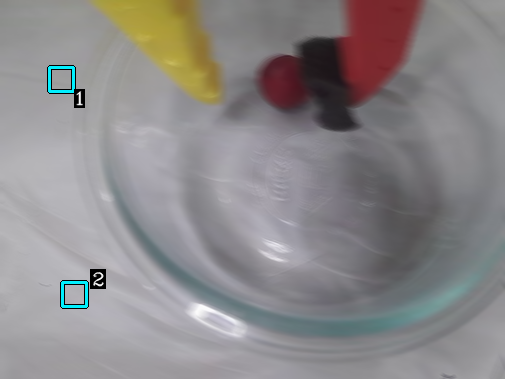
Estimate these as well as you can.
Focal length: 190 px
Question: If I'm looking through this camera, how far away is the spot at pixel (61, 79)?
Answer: 12.8cm

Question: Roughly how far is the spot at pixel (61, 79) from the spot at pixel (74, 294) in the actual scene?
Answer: 13.9cm

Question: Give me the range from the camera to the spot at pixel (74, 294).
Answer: 11.8cm

